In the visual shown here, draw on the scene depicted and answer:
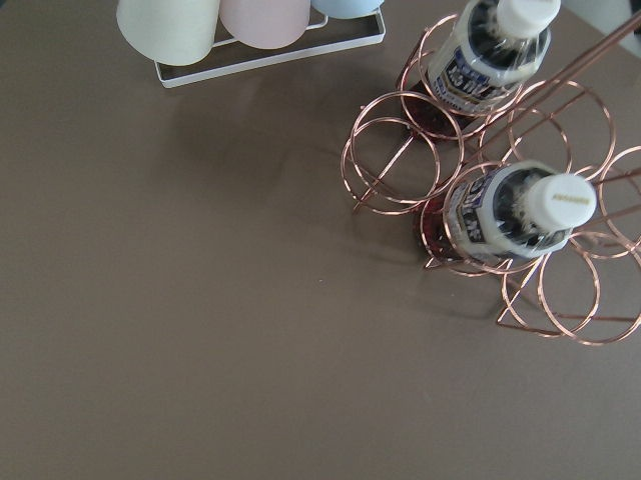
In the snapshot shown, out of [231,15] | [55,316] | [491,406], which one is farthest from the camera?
[491,406]

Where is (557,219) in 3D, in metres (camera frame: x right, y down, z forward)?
(0.145, -0.014, 0.287)

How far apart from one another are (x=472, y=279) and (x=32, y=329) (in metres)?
0.44

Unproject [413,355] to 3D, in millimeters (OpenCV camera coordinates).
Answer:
(95, 117, 481)

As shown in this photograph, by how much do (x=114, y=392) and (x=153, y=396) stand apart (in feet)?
0.12

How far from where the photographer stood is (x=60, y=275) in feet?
1.46

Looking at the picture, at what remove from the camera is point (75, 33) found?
0.47 meters

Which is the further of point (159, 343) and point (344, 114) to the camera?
point (344, 114)

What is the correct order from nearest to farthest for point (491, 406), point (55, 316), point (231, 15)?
point (231, 15) → point (55, 316) → point (491, 406)

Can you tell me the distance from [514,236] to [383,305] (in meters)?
0.19

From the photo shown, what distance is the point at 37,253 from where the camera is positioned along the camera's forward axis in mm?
443

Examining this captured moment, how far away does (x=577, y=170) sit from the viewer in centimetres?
52.7

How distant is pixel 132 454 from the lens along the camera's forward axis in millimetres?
436

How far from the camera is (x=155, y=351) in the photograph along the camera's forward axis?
448 mm

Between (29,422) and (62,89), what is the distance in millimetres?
320

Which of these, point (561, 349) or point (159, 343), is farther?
point (561, 349)

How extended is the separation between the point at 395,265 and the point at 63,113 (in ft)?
1.20

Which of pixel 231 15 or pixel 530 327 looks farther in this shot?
pixel 530 327

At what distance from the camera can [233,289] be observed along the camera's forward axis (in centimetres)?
46.4

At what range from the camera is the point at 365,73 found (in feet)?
1.65

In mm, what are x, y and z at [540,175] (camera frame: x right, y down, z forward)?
(143, -44, 304)

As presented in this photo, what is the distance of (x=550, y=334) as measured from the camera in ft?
1.63

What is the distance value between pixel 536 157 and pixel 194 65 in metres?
0.38
